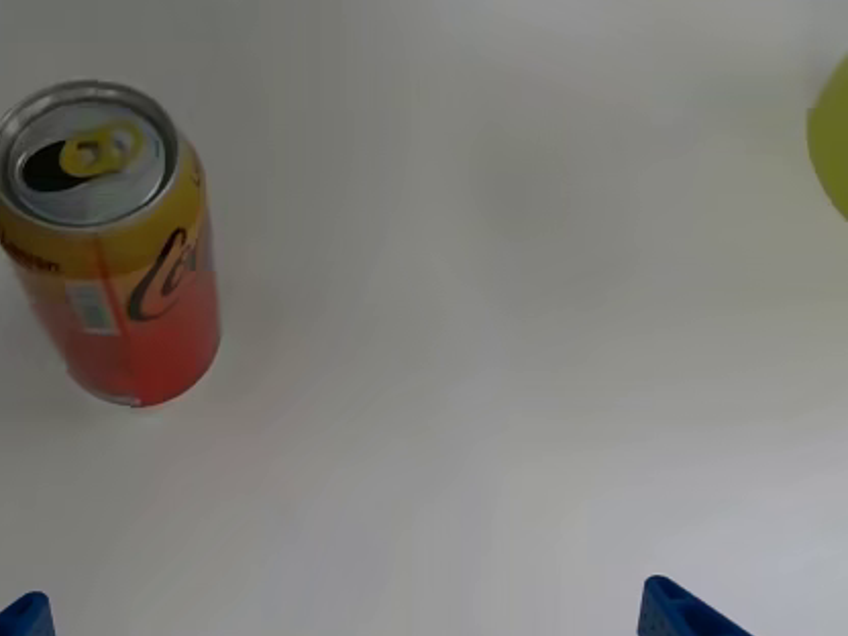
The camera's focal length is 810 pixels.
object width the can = 6.2 cm
